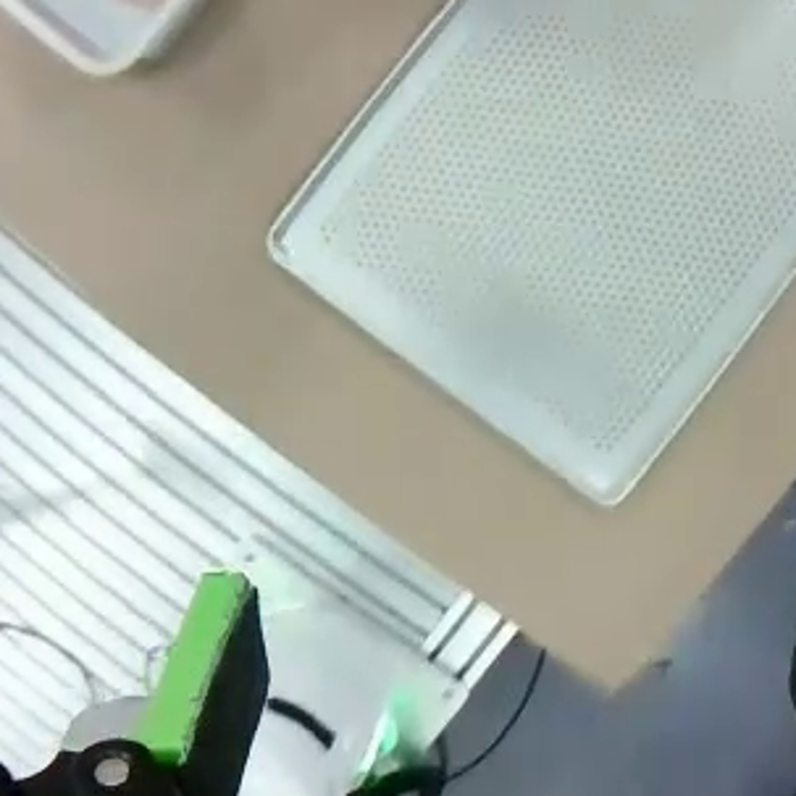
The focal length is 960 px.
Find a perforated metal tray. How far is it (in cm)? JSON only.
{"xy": [574, 198], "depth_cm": 65.1}
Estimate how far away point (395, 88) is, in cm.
64.3
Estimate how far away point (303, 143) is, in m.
0.645
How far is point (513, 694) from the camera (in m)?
1.587
